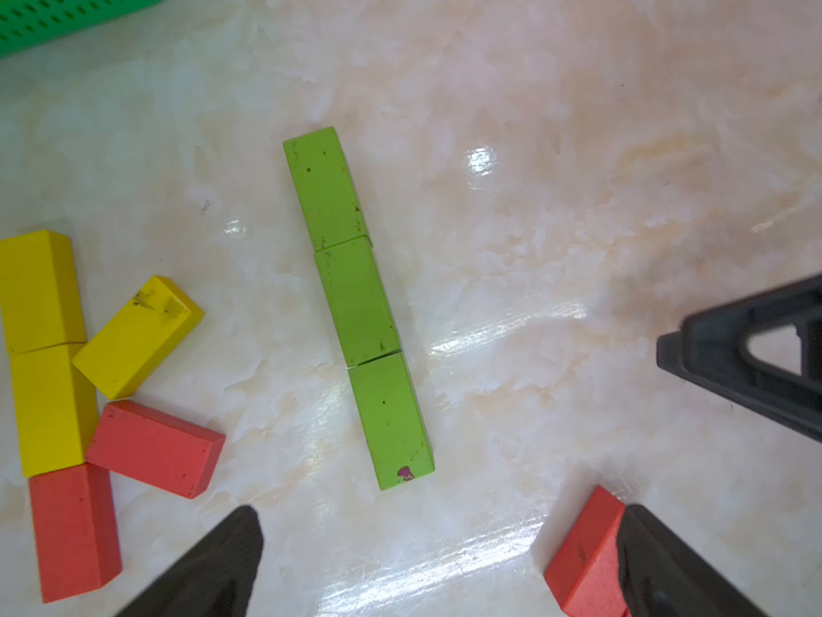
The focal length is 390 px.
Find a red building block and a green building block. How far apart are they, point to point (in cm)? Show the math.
Red building block: at (152, 447), depth ≈ 20.4 cm
Green building block: at (348, 274), depth ≈ 20.4 cm
Offset in the image plane ≈ 13.4 cm
Depth offset = 20.4 − 20.4 = 0.0 cm
Total distance = √(offset in the image plane² + depth offset²) = √(13.4² + 0.0²) = 13.4 cm
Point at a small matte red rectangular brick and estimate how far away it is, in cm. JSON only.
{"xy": [581, 574], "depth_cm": 20.0}
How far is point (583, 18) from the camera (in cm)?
25.4
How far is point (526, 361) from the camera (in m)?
0.23
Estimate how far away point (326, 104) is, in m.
0.24
